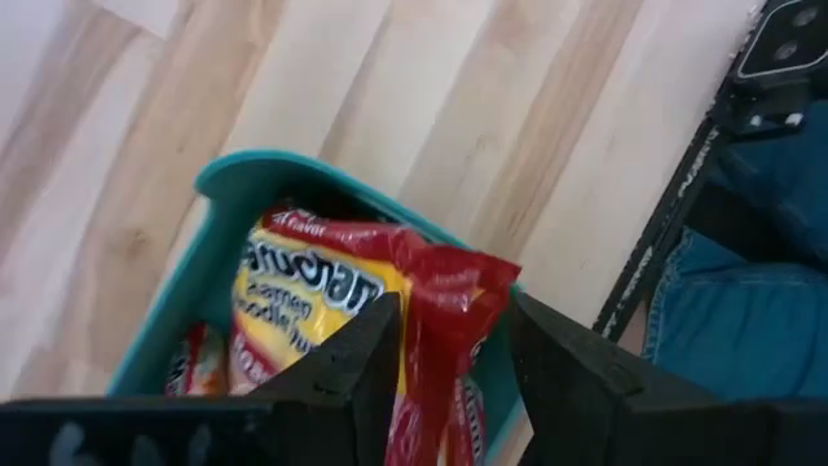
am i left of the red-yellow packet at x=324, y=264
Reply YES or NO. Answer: NO
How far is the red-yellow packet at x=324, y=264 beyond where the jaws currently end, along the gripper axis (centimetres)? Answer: 4.0 centimetres
